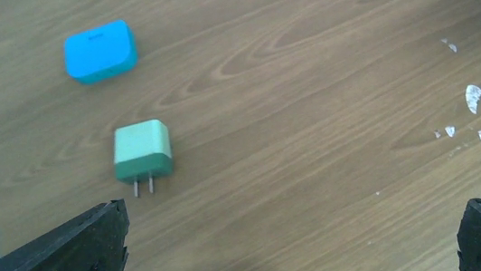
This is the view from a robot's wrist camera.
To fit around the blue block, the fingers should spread 6.9 centimetres.
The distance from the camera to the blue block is 34.5 centimetres.
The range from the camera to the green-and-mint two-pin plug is 28.7 centimetres.
